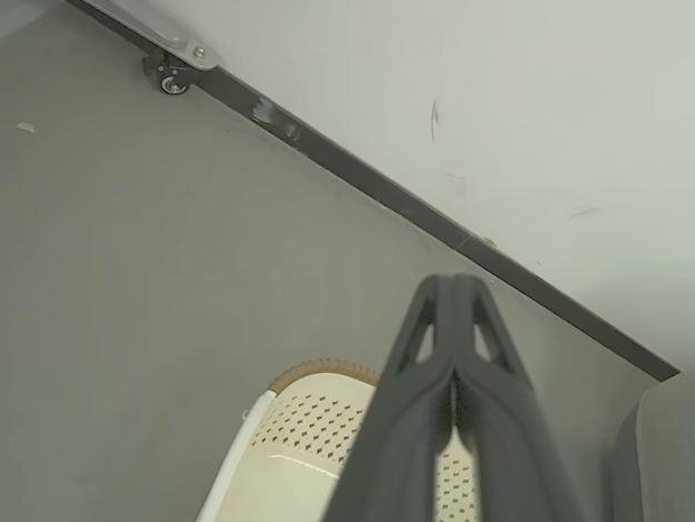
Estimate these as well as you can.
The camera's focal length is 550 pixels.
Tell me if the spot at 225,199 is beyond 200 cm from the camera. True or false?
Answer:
false
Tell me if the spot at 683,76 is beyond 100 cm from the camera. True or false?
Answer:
false
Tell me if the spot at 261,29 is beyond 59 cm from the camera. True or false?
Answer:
true
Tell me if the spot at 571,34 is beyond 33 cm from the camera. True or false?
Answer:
true
